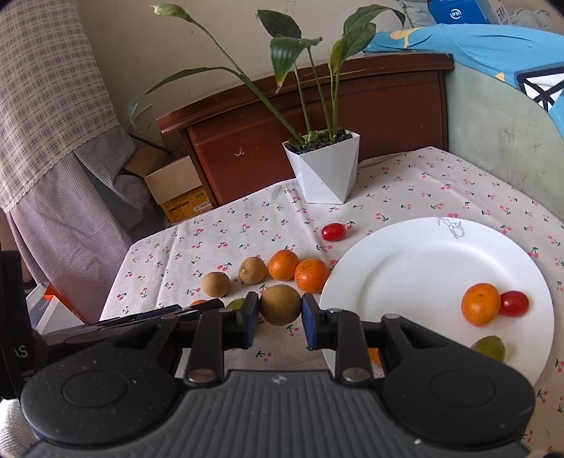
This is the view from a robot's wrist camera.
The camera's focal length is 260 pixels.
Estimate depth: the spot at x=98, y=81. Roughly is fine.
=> Approx. 0.42 m.
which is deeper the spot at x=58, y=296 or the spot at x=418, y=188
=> The spot at x=58, y=296.
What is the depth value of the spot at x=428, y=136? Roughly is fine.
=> Approx. 0.40 m.
